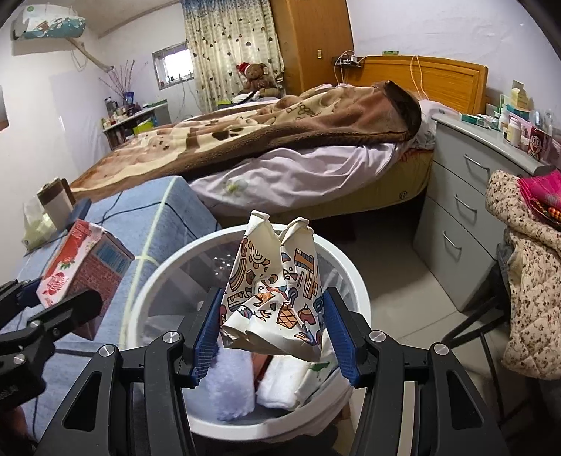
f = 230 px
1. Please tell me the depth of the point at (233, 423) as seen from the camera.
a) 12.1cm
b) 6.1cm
a
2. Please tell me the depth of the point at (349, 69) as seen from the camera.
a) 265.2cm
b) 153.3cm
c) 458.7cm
b
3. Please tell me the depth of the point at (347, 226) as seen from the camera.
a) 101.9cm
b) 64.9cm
a
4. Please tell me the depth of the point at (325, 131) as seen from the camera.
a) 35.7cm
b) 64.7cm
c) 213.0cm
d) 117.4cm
b
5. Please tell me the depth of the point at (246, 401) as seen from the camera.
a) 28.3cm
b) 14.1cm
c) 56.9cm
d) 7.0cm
b
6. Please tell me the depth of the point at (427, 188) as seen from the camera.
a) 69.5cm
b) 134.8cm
a
